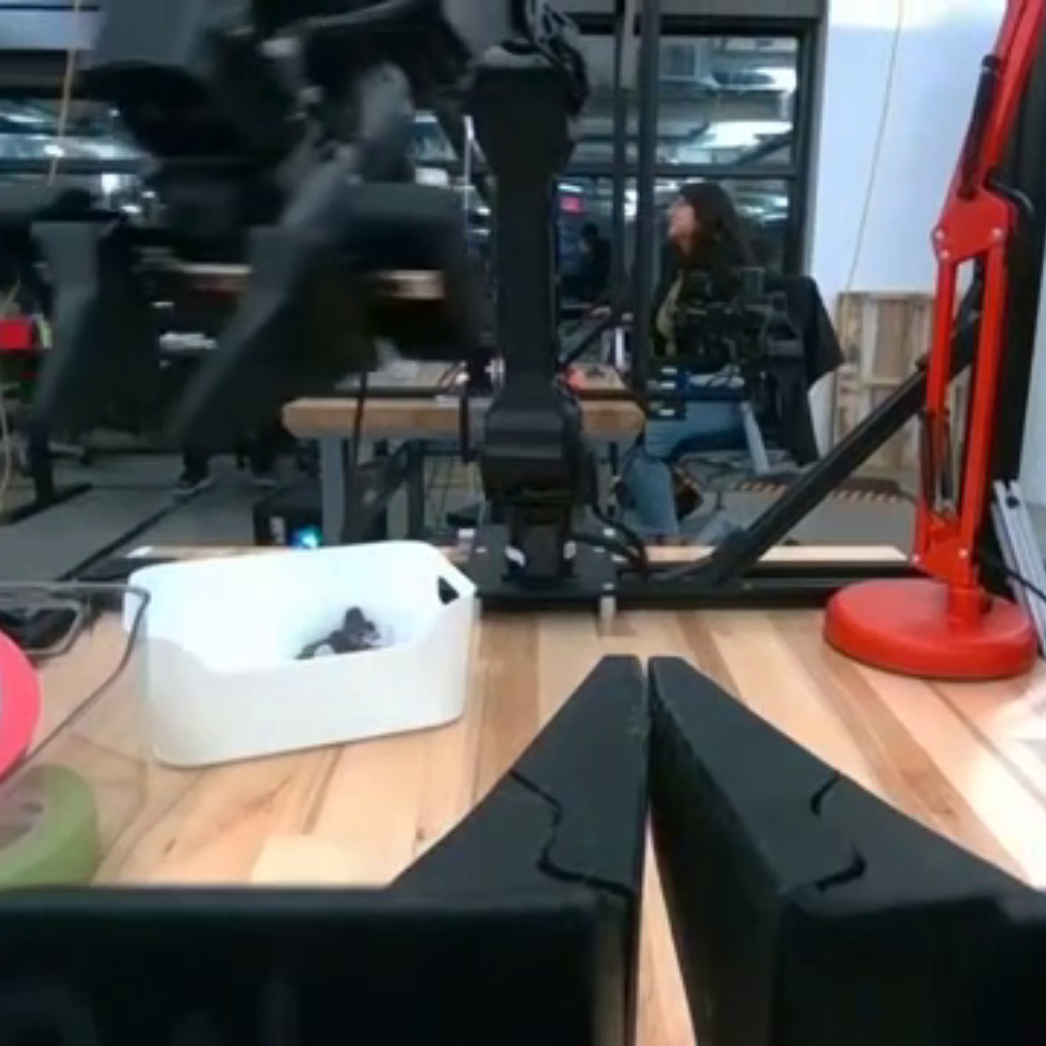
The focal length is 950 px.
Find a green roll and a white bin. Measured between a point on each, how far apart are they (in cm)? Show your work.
Green roll: at (27, 844), depth ~ 40.3 cm
White bin: at (248, 701), depth ~ 51.4 cm
Offset across the image ~ 7.3 cm
Depth offset = 51.4 - 40.3 = 11.1 cm
Distance = sqrt(offset across the image**2 + depth offset**2) = sqrt(7.3**2 + 11.1**2) = 13.3 cm
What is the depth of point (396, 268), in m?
0.300
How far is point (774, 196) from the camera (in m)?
4.682
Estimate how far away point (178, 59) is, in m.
0.288
